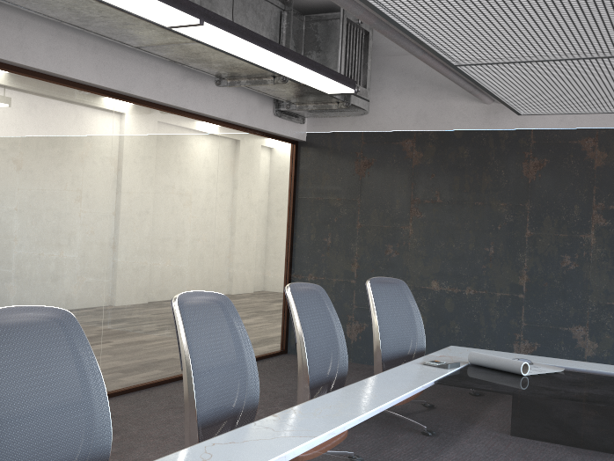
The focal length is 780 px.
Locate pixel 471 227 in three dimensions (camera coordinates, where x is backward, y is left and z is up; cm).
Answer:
(-805, -168, 3)

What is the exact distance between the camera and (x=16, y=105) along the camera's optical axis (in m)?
5.23

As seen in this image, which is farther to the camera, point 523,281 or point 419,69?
point 419,69

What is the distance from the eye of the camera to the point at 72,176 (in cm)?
575

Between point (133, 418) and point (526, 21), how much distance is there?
13.0 ft

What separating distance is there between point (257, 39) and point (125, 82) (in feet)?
6.52

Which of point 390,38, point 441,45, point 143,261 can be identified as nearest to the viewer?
point 441,45

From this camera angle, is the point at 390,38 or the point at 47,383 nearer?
the point at 47,383

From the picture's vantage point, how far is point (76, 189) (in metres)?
5.79

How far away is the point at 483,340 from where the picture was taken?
26.2 ft

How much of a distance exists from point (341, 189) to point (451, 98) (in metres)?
1.54

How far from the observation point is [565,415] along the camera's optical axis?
3211 mm

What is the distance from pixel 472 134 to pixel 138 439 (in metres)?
4.71

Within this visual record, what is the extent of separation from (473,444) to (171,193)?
15.3 feet

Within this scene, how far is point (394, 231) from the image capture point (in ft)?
27.6

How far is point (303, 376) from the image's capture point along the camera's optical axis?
148 inches

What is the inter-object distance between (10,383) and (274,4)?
463 centimetres

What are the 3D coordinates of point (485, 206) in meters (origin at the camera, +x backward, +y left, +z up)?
(-7.99, -1.80, 0.25)

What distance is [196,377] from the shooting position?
293cm

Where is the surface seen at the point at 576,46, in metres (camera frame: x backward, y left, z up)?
(-3.50, -1.19, 0.81)

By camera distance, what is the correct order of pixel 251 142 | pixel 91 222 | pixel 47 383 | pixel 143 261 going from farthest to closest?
pixel 251 142 > pixel 143 261 > pixel 91 222 > pixel 47 383

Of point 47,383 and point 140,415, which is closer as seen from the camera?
point 47,383

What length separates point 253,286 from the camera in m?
8.25
